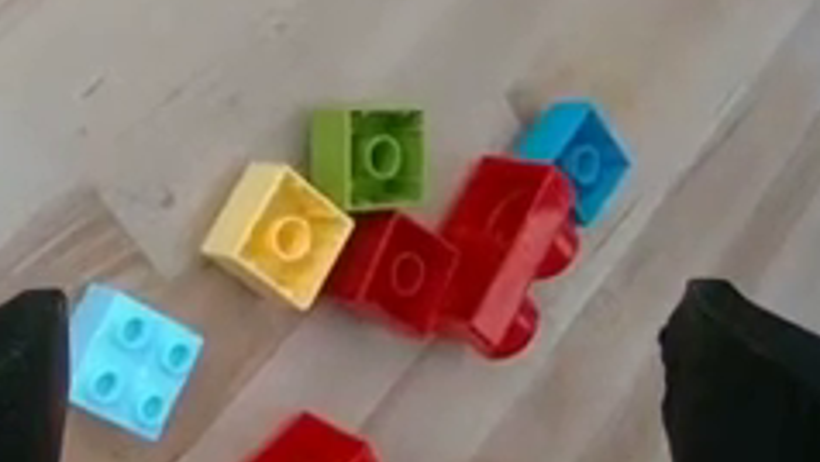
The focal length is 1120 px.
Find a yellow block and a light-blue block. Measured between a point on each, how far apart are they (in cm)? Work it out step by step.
Yellow block: pixel (277, 232), depth ≈ 33.1 cm
Light-blue block: pixel (132, 349), depth ≈ 30.4 cm
Difference in the image plane ≈ 5.0 cm
Depth difference = 33.1 − 30.4 = 2.7 cm
Total distance = √(difference in the image plane² + depth difference²) = √(5.0² + 2.7²) = 5.7 cm
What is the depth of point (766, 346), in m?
0.088
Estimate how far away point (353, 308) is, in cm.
36.7
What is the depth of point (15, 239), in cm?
30.6
